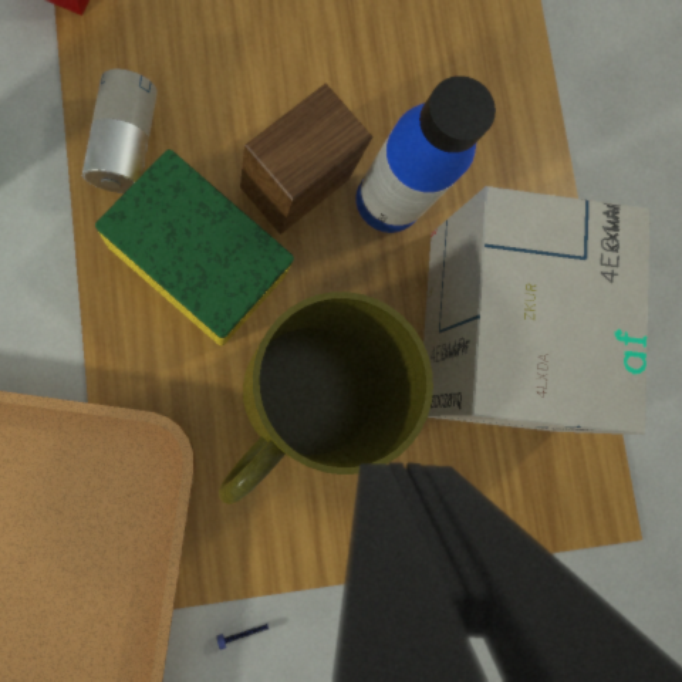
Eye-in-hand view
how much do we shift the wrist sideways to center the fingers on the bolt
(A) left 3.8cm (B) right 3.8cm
(A) left 3.8cm
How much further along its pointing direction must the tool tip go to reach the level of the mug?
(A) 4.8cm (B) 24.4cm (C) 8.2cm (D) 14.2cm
(B) 24.4cm
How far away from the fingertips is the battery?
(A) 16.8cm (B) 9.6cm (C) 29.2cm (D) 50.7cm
(C) 29.2cm
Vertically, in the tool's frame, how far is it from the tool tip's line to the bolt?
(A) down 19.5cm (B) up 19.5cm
(A) down 19.5cm
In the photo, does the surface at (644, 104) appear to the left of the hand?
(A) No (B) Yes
(A) No
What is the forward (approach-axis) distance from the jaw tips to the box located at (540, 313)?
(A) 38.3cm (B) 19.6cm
(B) 19.6cm
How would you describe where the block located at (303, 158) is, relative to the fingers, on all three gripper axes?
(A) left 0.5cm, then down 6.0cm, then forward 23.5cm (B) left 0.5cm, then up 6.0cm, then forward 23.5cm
(B) left 0.5cm, then up 6.0cm, then forward 23.5cm
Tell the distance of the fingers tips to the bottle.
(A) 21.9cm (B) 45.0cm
(A) 21.9cm
